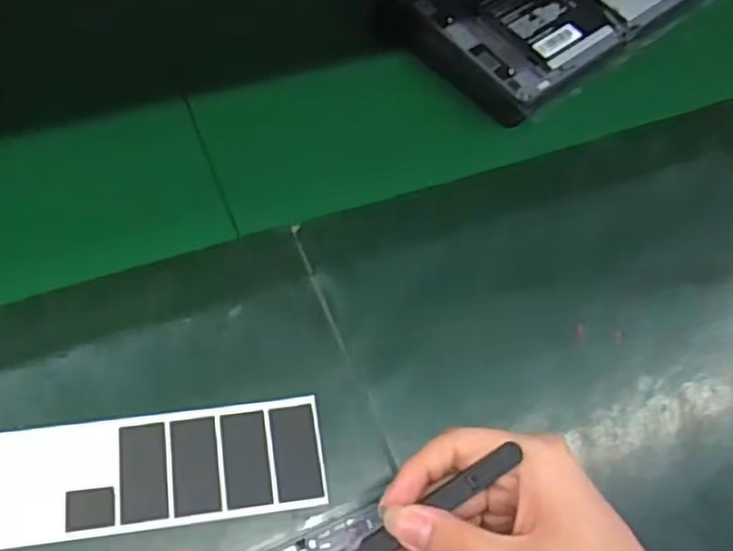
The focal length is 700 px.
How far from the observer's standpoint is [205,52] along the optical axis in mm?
619

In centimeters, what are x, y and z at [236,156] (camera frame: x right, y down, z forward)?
(-9.1, -8.3, 47.7)

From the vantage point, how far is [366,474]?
380mm

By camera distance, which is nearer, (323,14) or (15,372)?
(15,372)

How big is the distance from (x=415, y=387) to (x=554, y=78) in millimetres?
254

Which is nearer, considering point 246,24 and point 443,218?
point 443,218

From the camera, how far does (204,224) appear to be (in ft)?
1.507

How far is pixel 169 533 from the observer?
13.96 inches

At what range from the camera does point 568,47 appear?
52.4 cm

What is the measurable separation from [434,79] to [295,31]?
6.16 inches

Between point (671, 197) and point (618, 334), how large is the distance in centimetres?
12.0

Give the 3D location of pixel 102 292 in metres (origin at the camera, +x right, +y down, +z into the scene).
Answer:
(-0.151, 0.010, 0.389)

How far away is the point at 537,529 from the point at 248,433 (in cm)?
16.2

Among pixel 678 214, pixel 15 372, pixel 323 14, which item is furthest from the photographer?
pixel 323 14

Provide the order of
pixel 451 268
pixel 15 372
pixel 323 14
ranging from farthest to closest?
pixel 323 14
pixel 451 268
pixel 15 372

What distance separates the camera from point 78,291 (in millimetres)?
384

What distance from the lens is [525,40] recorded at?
52.5 cm

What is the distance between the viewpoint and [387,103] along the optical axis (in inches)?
20.70

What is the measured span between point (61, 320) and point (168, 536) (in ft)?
0.426

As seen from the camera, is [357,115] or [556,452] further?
[357,115]

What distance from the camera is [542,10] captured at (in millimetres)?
541

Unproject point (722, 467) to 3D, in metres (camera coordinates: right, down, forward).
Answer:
(0.204, 0.110, 0.422)

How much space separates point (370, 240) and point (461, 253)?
0.194 feet
